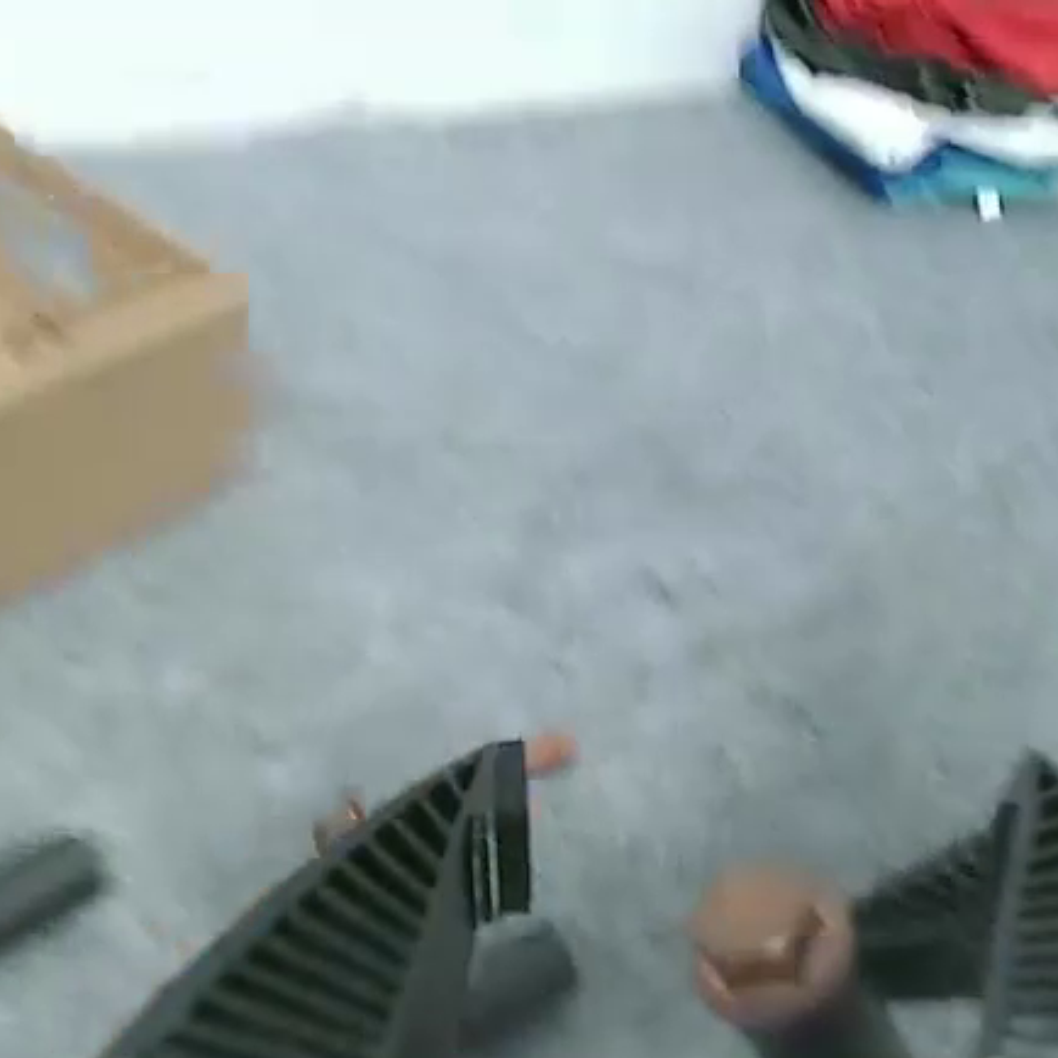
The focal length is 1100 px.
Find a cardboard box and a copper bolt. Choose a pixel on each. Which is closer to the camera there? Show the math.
Cardboard box: at (32, 379), depth ≈ 26.1 cm
Copper bolt: at (771, 927), depth ≈ 13.2 cm
Comparison: 13.2 < 26.1
Answer: copper bolt
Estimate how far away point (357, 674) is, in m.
0.31
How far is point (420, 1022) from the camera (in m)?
0.09
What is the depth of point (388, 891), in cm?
10.5
